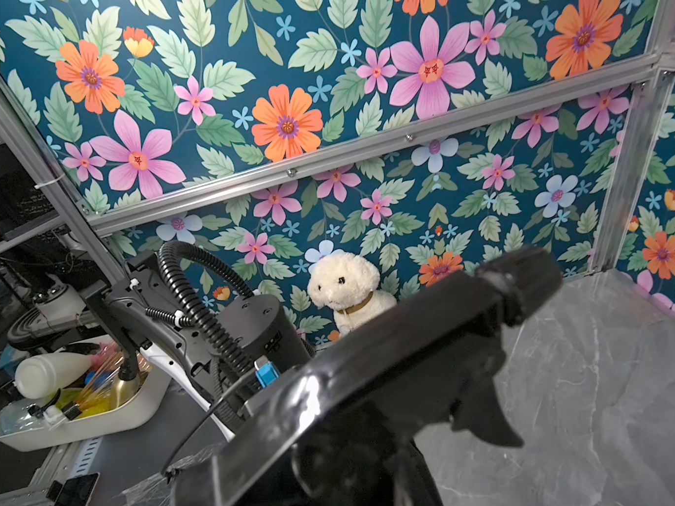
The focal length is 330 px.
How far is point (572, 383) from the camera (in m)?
0.576
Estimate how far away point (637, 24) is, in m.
0.523
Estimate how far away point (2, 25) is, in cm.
44.8
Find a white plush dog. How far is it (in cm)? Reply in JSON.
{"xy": [346, 277], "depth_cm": 65.3}
